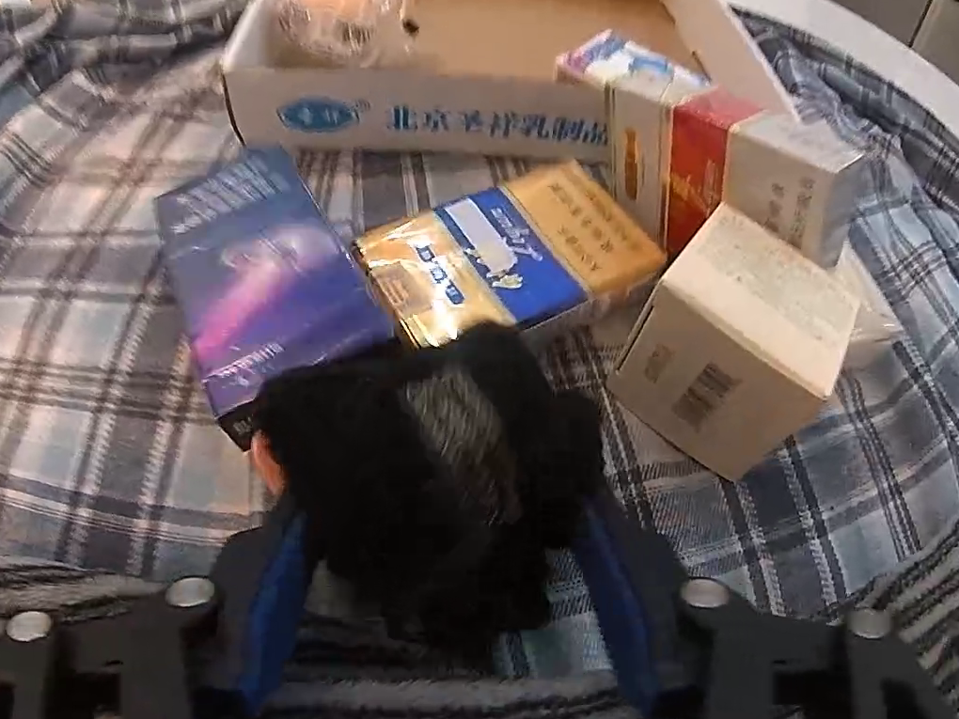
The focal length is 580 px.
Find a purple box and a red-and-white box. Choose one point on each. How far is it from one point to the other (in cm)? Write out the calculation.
Purple box: at (270, 272), depth ≈ 15.2 cm
Red-and-white box: at (721, 164), depth ≈ 15.1 cm
Difference in the image plane ≈ 13.3 cm
Depth difference = 15.2 − 15.1 = 0.1 cm
Distance = √(difference in the image plane² + depth difference²) = √(13.3² + 0.1²) = 13.3 cm
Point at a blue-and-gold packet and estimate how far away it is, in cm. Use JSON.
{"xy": [505, 253], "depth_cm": 17.2}
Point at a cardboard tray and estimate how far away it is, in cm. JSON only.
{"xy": [411, 121], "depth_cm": 21.2}
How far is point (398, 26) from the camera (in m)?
0.237
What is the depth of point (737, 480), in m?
0.154
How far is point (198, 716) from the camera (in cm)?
5.3
